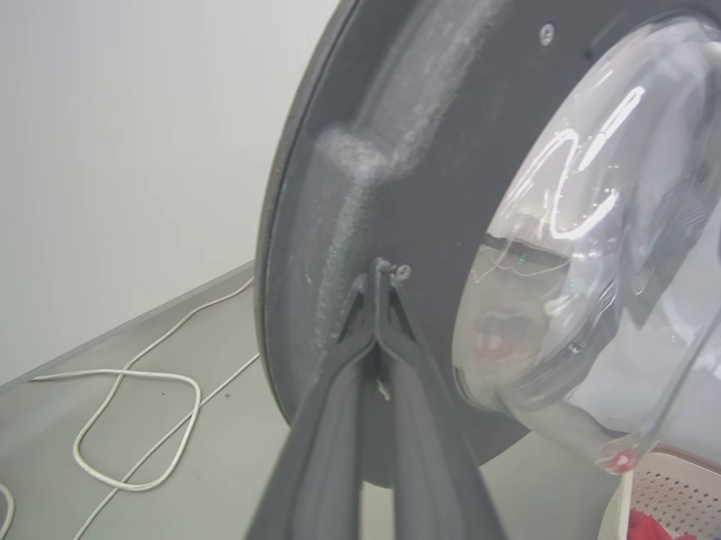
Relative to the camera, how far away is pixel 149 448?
2.161 ft

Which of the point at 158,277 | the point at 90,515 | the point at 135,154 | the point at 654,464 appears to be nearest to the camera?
the point at 654,464

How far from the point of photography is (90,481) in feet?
2.02

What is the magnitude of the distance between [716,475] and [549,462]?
0.767 ft

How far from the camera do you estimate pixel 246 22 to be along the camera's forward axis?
28.84 inches

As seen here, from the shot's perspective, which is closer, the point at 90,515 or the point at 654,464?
the point at 654,464

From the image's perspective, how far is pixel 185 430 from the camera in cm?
68.3

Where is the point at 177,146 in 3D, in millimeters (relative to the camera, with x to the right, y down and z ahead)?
(-362, -246, 751)

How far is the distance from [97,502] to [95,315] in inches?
13.94

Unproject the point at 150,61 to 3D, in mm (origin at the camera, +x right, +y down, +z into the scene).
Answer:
(-370, -369, 658)

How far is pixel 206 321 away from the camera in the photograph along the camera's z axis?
93.5 cm

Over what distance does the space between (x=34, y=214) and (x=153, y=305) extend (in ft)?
0.95

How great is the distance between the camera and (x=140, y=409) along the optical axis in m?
0.73

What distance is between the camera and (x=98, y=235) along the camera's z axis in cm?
71.9

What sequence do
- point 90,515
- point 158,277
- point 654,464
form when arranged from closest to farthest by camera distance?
point 654,464
point 90,515
point 158,277

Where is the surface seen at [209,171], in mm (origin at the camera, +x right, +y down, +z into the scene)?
(-326, -214, 819)

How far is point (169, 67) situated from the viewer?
68.4 centimetres

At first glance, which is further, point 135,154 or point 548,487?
point 135,154

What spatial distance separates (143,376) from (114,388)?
0.05 meters

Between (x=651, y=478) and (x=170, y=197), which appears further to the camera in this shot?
(x=170, y=197)

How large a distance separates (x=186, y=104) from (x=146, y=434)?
0.62 metres

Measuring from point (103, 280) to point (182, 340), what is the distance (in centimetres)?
21.1

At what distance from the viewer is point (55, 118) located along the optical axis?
0.60 metres
